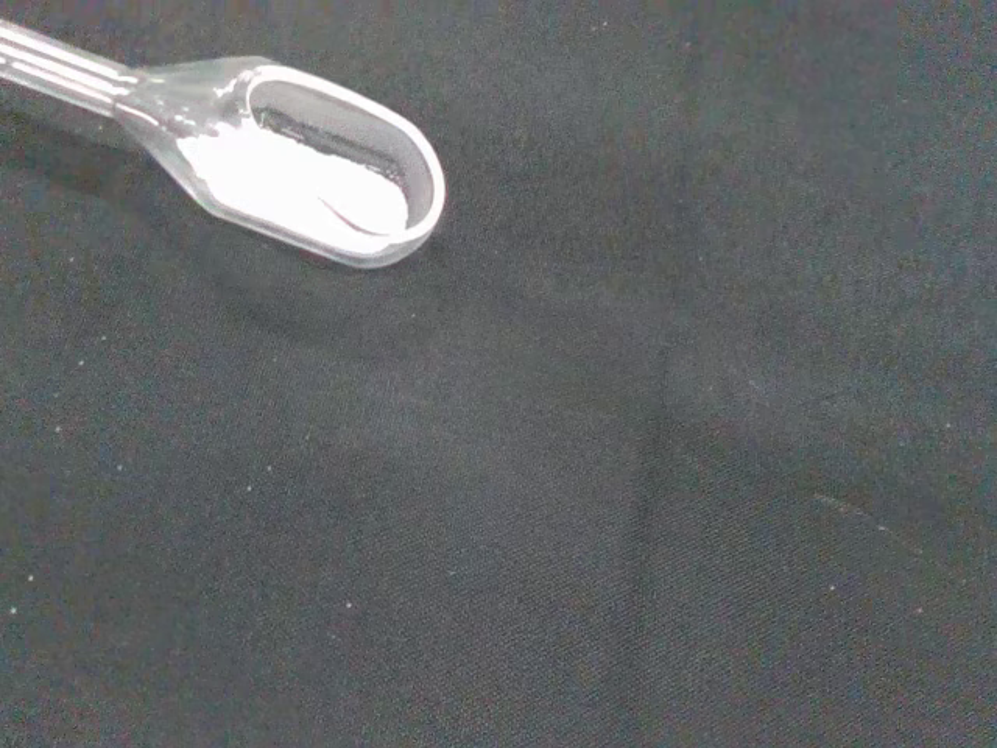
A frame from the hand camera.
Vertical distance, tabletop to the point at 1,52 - 2.0 centimeters.
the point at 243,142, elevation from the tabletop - 1.6 centimeters.
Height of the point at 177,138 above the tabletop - 1.6 centimeters.
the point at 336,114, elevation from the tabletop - 2.0 centimeters.
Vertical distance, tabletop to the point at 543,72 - 0.0 centimeters.
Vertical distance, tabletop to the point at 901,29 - 0.0 centimeters.
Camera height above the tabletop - 18.7 centimeters.
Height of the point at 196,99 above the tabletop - 2.2 centimeters.
